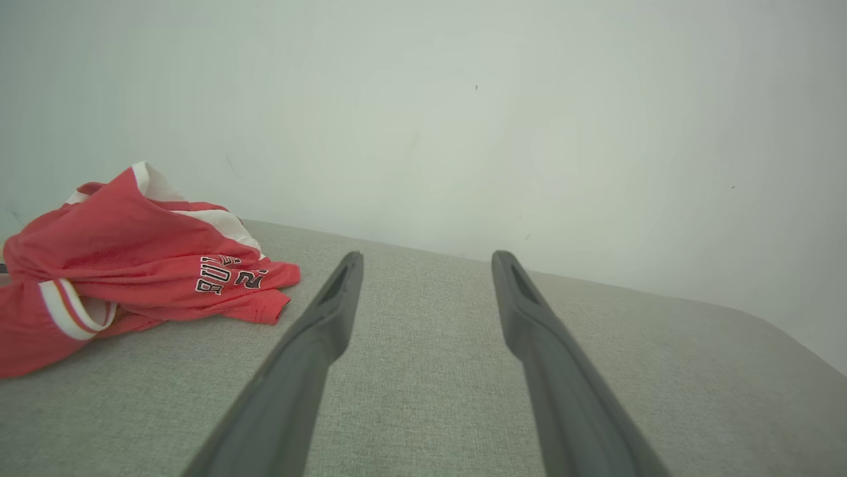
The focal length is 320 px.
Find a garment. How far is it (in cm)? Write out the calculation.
Pixel: (151, 252)
Edges: (108, 335), (189, 202)
Apparent size = sqrt((189 - 108)^2 + (335 - 202)^2) = 156 px
Physical size: about 12.0 cm
Depth = focal length * physical size / apparent size = 320 * 12.0 / 156 = 24.6 cm
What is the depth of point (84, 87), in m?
0.52
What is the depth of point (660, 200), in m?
0.64
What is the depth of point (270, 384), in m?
0.06
